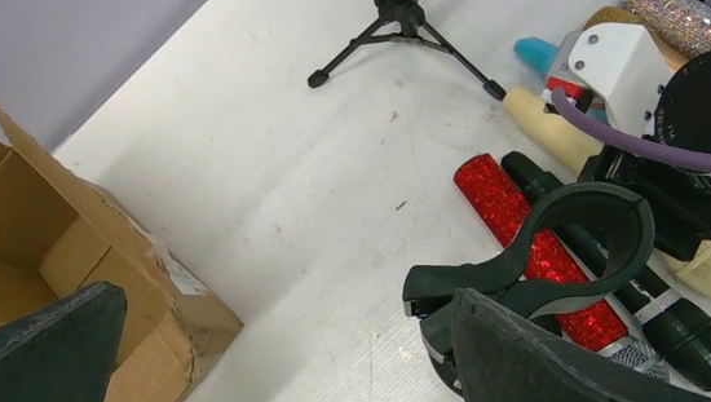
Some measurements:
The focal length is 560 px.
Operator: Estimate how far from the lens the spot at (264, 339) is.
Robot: It's 53.5 cm away.
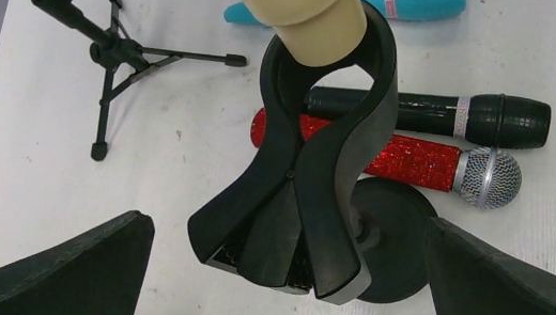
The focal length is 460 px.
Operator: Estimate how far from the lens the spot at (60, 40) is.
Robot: It's 57.3 cm away.
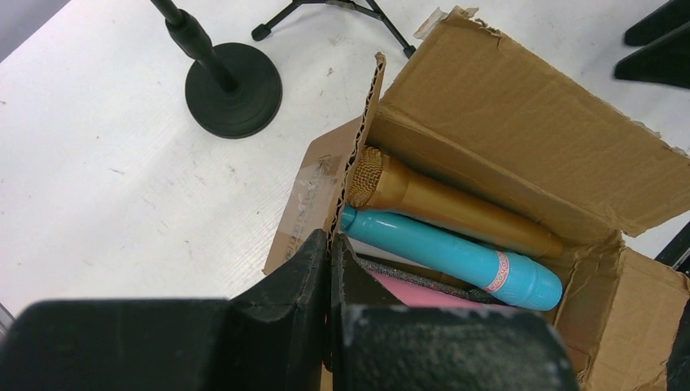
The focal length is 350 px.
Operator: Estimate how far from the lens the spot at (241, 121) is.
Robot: It's 39.3 cm away.
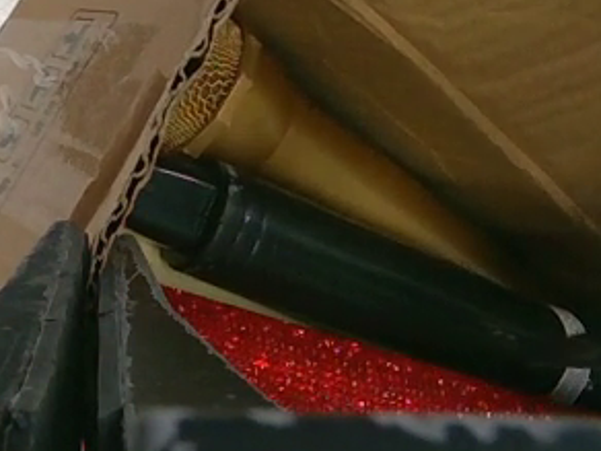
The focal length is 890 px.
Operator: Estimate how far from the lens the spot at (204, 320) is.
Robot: It's 24.5 cm away.
